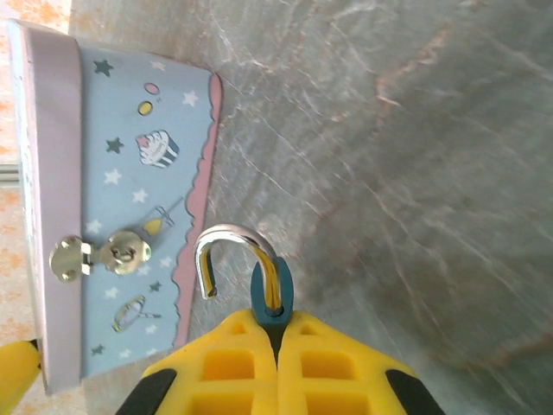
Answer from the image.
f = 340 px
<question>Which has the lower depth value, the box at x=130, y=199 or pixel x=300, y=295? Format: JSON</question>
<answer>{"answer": "pixel x=300, y=295"}</answer>
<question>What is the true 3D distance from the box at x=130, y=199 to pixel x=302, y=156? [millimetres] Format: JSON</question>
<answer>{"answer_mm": 82}</answer>
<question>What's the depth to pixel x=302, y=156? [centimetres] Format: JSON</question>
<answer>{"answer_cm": 12.0}</answer>
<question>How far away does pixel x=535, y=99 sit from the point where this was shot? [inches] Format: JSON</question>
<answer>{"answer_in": 2.6}</answer>
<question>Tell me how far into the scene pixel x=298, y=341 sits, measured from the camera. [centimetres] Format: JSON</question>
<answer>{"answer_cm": 7.5}</answer>
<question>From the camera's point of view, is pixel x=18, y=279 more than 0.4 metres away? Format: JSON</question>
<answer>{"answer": true}</answer>
